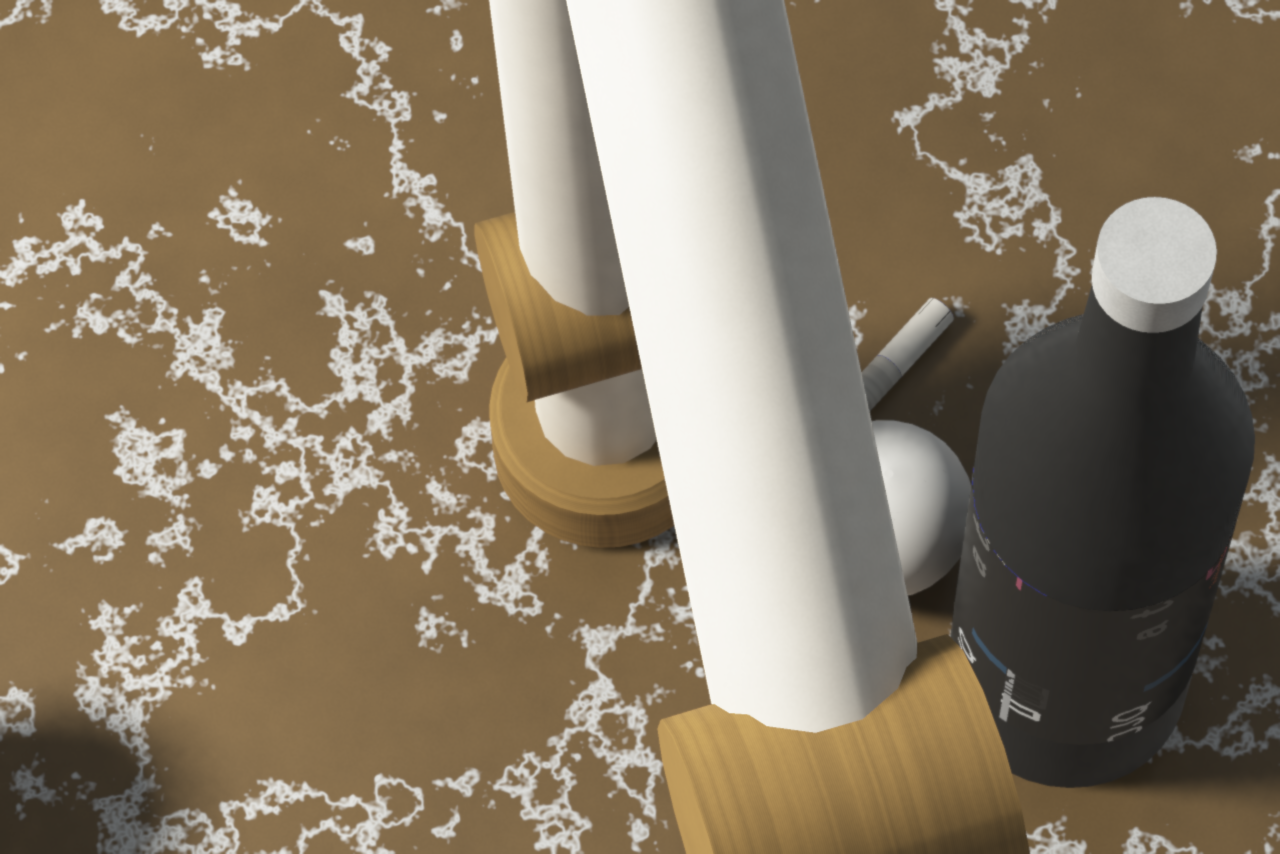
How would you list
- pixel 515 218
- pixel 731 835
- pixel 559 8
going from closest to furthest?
1. pixel 731 835
2. pixel 559 8
3. pixel 515 218

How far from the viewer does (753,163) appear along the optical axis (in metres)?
0.837

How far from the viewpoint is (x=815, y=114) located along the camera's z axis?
1.444 m

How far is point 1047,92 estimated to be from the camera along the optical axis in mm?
1446

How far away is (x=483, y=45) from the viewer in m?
1.457

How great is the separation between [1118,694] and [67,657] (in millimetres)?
338

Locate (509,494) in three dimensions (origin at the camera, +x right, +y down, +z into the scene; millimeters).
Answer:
(-42, 22, 1380)

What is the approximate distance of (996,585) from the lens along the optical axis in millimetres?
1233

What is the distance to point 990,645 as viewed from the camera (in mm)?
1273

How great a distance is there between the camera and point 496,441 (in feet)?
4.469

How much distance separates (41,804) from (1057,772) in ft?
1.041

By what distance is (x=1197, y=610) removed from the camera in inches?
48.83

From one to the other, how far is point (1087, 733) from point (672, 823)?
0.136m

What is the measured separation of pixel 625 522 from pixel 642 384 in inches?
2.59

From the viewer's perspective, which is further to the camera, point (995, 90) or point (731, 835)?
point (995, 90)

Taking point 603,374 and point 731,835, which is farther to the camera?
point 603,374

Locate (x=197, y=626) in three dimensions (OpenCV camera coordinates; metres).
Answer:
(-0.141, 0.064, 1.372)
